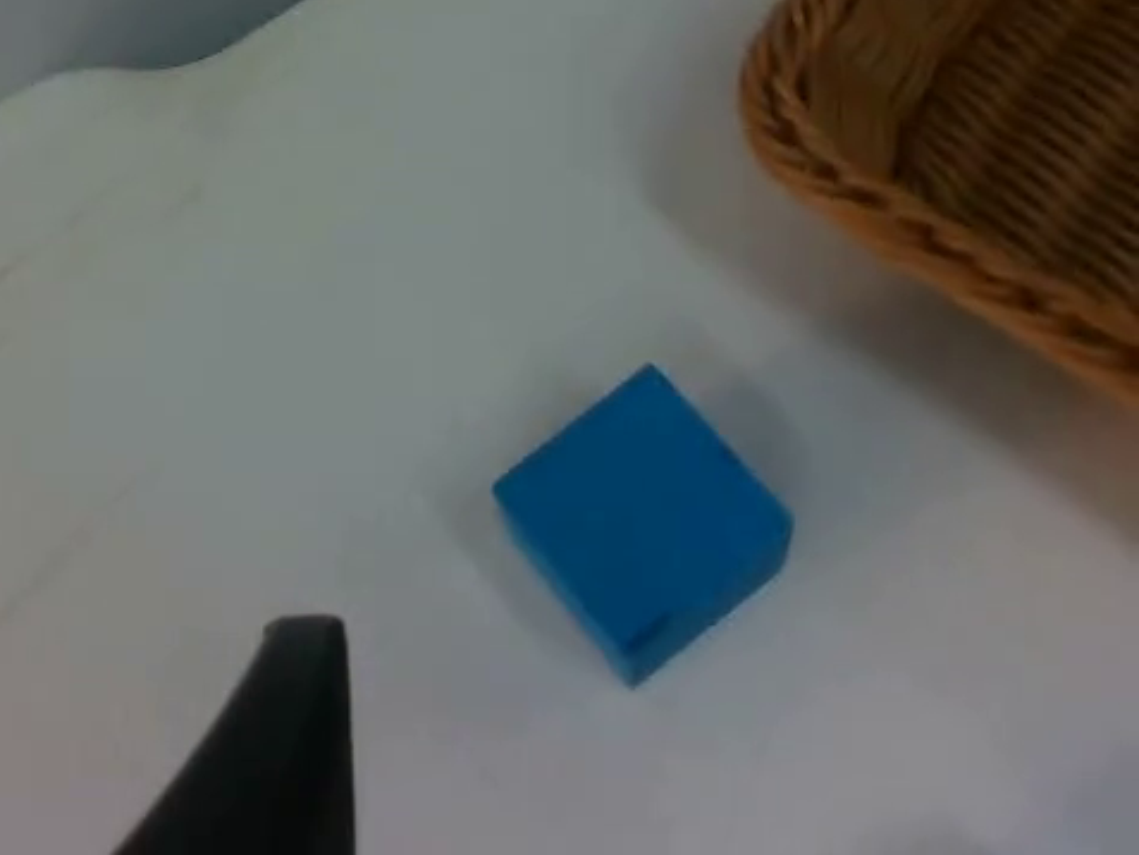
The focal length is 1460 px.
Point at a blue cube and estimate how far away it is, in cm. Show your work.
Location: (643, 526)
Opposite edges: (555, 592), (734, 449)
Size in the image = √((734 - 555)² + (592 - 449)²) = 229 px
Actual size ≈ 5.1 cm
Distance = focal length · actual size / size in the image = 1460 · 5.1 / 229 = 32.5 cm
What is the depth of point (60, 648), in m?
0.388
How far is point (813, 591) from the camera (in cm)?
35.9
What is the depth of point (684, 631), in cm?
33.2
